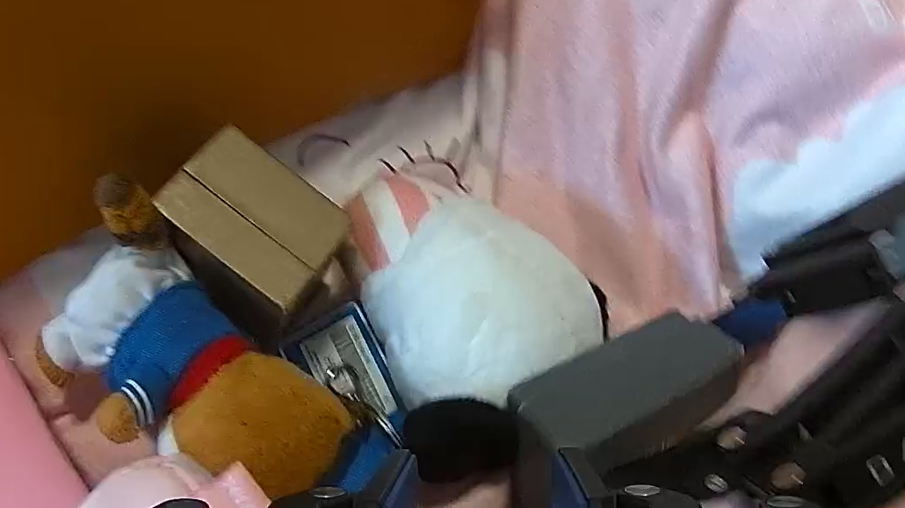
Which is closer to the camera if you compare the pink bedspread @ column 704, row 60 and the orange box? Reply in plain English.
It looks like the orange box is nearer.

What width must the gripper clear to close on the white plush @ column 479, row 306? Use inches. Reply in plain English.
Approximately 2.7 inches.

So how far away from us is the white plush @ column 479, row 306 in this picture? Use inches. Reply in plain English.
8.1 inches, roughly.

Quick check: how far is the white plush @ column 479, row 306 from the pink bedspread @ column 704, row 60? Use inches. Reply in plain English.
I get 5.9 inches.

